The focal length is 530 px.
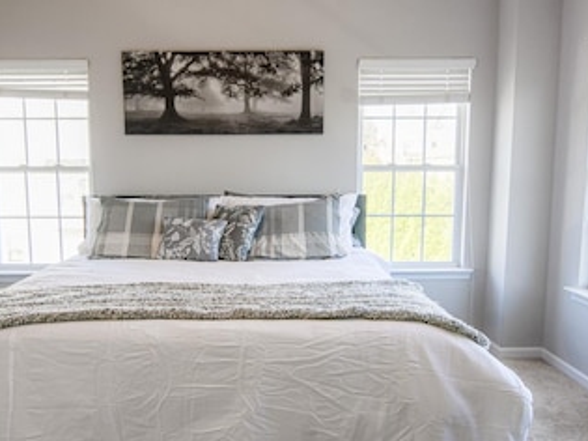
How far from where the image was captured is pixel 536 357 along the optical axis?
3.66m

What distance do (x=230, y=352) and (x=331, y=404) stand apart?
36 centimetres

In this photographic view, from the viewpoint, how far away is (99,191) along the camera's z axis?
12.1 ft

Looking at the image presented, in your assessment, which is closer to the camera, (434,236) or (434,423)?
(434,423)

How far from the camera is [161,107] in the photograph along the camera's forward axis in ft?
11.9

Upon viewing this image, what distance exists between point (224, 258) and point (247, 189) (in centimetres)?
80

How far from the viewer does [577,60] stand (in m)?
3.31

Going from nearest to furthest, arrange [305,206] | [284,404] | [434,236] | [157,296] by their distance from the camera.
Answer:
1. [284,404]
2. [157,296]
3. [305,206]
4. [434,236]

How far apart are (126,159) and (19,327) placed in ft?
7.06

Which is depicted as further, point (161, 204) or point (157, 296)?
point (161, 204)

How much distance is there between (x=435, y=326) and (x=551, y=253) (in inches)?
84.6

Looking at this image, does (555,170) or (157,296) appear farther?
(555,170)

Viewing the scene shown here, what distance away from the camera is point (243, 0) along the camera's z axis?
361 centimetres

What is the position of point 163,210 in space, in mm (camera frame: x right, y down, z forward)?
(-836, -61, 3336)

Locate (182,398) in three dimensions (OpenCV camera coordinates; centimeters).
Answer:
(-36, 57, 165)

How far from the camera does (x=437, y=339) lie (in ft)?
5.74

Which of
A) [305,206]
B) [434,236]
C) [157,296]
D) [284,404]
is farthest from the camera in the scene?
[434,236]

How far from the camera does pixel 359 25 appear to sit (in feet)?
12.1

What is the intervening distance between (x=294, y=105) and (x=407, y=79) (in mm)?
813

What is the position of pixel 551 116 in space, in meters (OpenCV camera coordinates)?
(1.63, -0.65, 3.51)

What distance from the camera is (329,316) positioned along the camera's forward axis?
1818mm

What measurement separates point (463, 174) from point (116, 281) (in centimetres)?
257

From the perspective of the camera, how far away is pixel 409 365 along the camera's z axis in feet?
5.57
